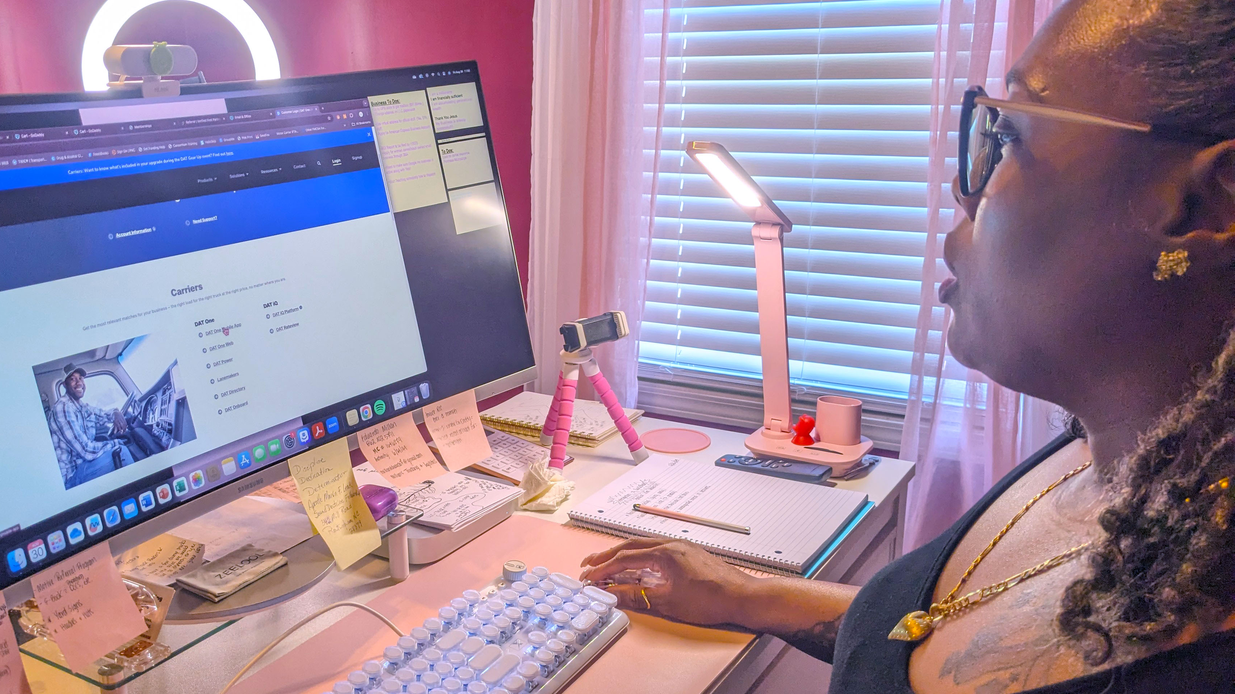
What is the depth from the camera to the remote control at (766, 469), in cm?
149.0
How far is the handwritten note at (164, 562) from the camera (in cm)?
106.0
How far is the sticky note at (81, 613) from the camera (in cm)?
83.3
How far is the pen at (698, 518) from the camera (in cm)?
129.0
